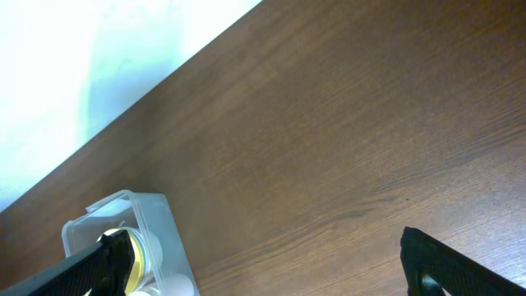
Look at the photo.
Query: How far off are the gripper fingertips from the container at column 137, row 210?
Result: 402 millimetres, roughly.
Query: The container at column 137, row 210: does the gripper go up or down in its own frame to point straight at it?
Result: The gripper should go down.
